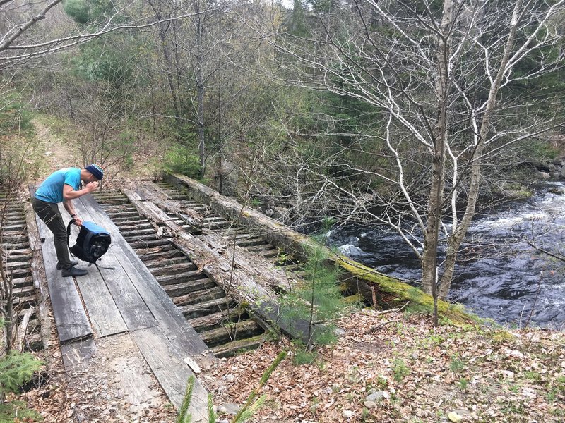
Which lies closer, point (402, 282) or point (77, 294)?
point (77, 294)

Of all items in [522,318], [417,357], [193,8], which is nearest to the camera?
[417,357]

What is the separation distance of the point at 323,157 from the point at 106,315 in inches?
378

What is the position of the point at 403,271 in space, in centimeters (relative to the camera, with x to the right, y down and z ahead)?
(346, 172, 1073)

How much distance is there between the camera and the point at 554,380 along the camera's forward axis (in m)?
3.62

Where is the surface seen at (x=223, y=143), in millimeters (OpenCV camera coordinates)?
(-2143, -2477, 13664)

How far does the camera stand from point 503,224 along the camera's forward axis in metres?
13.4

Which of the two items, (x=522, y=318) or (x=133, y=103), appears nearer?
(x=522, y=318)

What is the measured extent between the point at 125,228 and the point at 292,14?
17.1 m

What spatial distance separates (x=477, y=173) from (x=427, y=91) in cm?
279

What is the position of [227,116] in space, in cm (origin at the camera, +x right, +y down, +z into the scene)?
(-206, -358, 1416)

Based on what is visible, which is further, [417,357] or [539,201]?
[539,201]

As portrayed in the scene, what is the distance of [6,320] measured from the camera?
3.54 m

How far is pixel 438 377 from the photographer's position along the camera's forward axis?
387cm

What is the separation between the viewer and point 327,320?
14.8 ft

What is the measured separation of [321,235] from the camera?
4.37m

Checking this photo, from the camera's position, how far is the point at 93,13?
1557 centimetres

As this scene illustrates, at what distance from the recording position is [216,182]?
13.7m

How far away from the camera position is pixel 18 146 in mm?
12141

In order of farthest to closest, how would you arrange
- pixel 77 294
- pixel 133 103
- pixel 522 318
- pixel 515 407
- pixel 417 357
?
pixel 133 103 > pixel 522 318 > pixel 77 294 > pixel 417 357 > pixel 515 407

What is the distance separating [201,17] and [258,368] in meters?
9.88

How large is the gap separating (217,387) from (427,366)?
2266mm

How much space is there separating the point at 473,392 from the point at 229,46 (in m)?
13.9
